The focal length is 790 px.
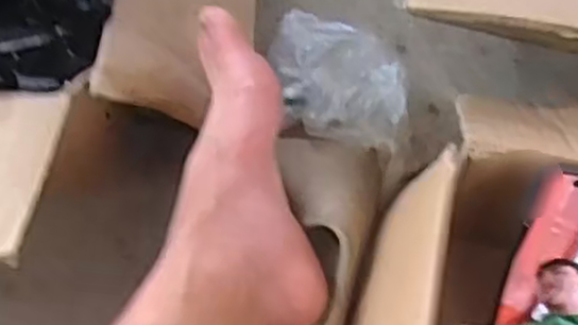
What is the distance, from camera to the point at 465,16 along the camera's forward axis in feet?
1.834

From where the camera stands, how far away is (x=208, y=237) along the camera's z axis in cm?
50.7

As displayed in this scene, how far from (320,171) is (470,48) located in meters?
0.248

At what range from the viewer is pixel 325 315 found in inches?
21.47

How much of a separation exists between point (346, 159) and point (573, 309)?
0.198 m

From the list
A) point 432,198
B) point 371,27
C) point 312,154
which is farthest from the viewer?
point 371,27

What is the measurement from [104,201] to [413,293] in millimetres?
280

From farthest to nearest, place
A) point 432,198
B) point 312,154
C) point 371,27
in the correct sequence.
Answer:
point 371,27 → point 312,154 → point 432,198

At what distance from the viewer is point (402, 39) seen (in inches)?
29.34

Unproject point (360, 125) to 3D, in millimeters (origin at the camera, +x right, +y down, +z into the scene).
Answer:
(56, -29, 610)

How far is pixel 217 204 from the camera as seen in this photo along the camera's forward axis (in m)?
0.514

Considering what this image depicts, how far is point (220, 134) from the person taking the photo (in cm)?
53.0

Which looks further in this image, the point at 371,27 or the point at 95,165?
the point at 371,27

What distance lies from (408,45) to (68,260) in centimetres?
36.0

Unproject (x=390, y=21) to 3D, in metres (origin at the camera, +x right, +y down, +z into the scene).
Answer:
(0.099, -0.137, 0.759)

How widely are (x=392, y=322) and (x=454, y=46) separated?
0.350 meters

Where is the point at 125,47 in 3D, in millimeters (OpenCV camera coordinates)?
(-116, -83, 569)

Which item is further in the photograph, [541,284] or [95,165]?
[95,165]

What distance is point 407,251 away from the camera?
0.506 m

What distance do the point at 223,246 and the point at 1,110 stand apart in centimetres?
16.9

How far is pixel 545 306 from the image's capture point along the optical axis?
1.821 ft

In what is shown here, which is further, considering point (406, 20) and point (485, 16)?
point (406, 20)

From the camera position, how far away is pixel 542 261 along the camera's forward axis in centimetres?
53.8
